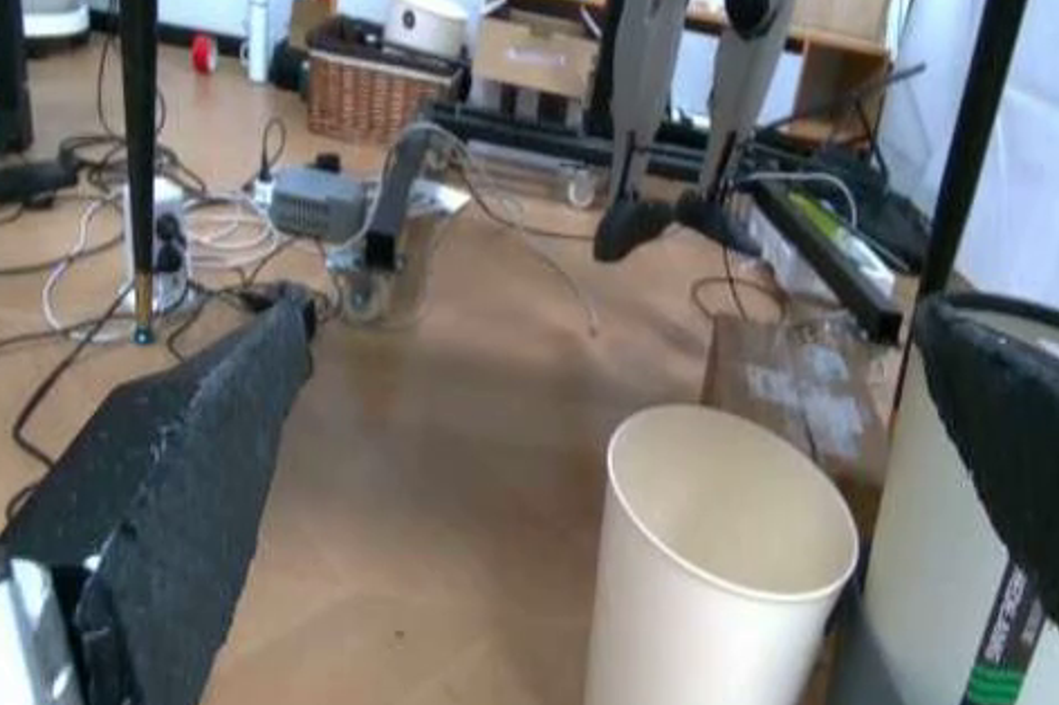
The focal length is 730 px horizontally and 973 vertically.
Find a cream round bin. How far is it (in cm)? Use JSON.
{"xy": [730, 542], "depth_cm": 76.4}
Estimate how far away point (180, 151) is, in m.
1.853
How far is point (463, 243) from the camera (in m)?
1.718
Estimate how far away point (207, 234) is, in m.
1.510
